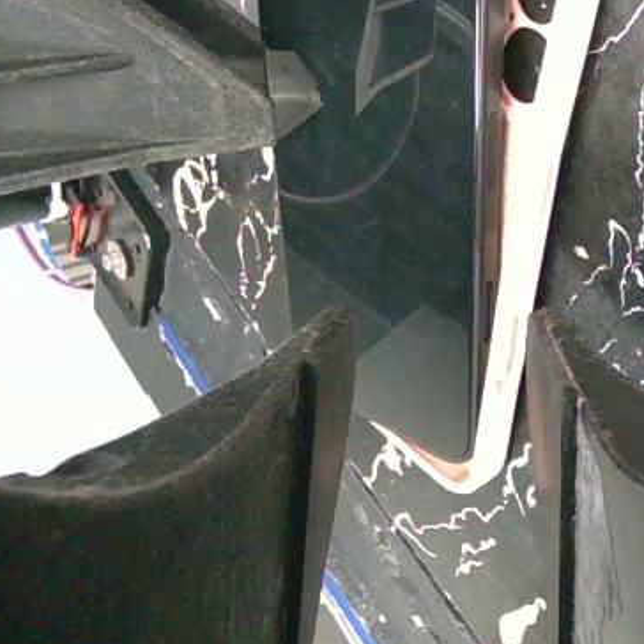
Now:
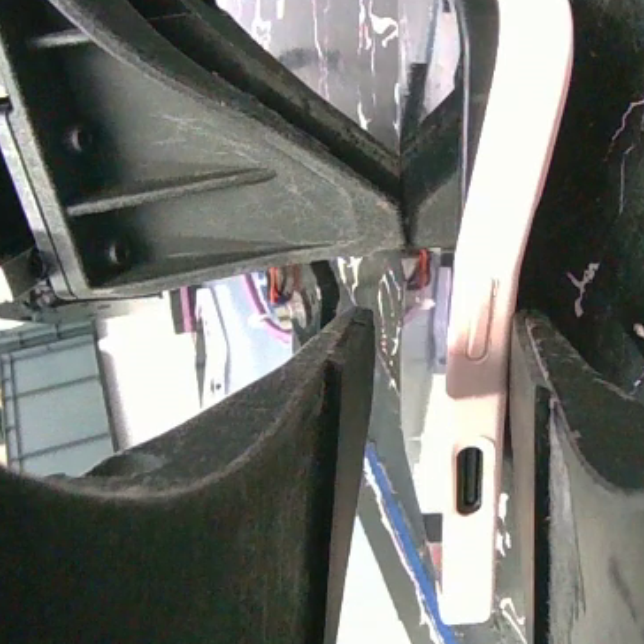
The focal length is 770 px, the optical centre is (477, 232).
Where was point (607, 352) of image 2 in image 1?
[544, 275]
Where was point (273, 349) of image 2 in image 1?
[57, 308]
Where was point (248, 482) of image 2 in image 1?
on the gripper
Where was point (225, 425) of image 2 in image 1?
on the gripper
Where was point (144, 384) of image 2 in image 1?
out of view
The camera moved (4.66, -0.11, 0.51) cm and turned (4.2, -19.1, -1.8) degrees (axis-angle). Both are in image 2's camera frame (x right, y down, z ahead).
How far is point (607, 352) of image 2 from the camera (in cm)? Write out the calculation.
In image 1: (544, 275)
Lens distortion: small
Without the rotation = (544, 275) rotated by (-4.2, 19.1, 1.8) degrees = (820, 346)
Shift in x = 820 - 607 = 213 px
Pixels from centre = 820 - 477 = 343 px
Depth = (focal length × move right - pixels from centre × move ahead) / shift = (770 × 4.66 - 343 × 0.51) / 213 = (3588.2 - 174.93) / 213 = 3413.27 / 213 = 16.0 cm
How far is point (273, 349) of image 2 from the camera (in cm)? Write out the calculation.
In image 1: (57, 308)
Lens distortion: small
Without the rotation = (57, 308) rotated by (-4.2, 19.1, 1.8) degrees = (343, 346)
Shift in x = 343 - 273 = 70 px
Pixels from centre = 343 - 477 = -134 px
Depth = (focal length × move right - pixels from centre × move ahead) / shift = (770 × 4.66 - (-134) × 0.51) / 70 = (3588.2 - (-68.34)) / 70 = 3656.54 / 70 = 52.2 cm
